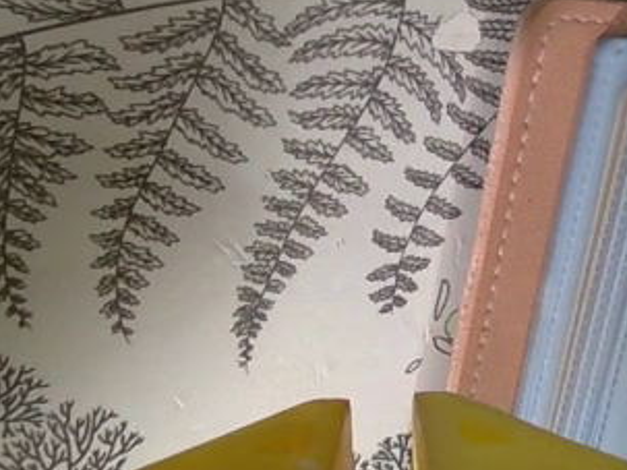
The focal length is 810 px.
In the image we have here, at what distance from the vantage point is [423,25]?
0.349 feet

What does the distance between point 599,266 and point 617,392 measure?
0.024 m

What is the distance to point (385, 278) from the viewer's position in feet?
0.398

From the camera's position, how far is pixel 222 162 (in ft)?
0.342

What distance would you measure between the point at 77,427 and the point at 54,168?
37 mm

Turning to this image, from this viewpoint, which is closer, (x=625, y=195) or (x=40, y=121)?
(x=40, y=121)

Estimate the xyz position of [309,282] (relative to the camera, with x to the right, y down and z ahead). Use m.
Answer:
(0.000, 0.007, 0.117)

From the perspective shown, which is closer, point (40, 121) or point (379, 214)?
point (40, 121)

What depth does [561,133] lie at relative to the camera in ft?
0.373

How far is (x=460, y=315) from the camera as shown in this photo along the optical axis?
0.423ft

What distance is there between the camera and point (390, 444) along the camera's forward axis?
0.444 ft

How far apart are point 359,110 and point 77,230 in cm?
3.9

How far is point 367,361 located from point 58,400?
0.146ft

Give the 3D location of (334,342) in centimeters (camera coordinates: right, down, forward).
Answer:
(0.3, 1.6, 12.3)

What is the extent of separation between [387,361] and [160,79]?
58 mm

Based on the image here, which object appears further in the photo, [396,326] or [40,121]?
[396,326]

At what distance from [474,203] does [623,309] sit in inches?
1.23

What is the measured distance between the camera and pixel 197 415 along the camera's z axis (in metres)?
0.119

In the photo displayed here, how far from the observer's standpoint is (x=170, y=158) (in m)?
0.102

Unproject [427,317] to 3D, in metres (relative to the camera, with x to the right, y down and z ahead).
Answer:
(0.018, 0.013, 0.128)

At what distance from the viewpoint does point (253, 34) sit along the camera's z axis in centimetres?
9.9
